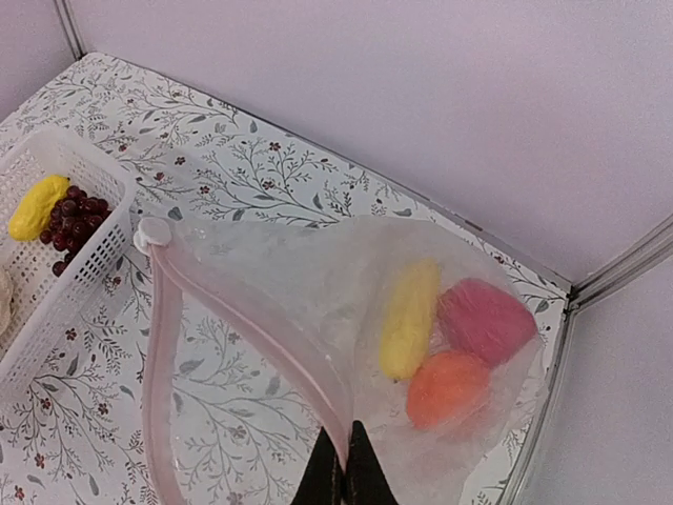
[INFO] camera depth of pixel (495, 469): 0.34 m
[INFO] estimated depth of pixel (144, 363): 0.35 m
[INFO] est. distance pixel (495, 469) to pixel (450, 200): 0.37 m
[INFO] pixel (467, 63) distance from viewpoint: 0.33 m
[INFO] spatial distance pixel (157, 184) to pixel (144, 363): 0.25 m
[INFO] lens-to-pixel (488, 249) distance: 0.48 m
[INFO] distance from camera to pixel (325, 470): 0.07 m
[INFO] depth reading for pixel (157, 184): 0.47 m
